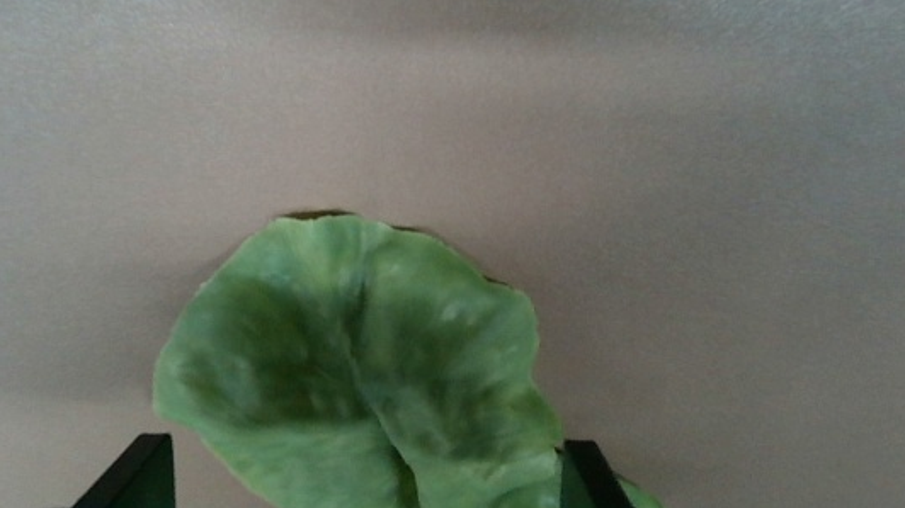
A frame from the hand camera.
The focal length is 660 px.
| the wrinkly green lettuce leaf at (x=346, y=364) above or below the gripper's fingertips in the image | above |
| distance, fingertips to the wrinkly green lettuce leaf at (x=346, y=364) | 0.027 metres |
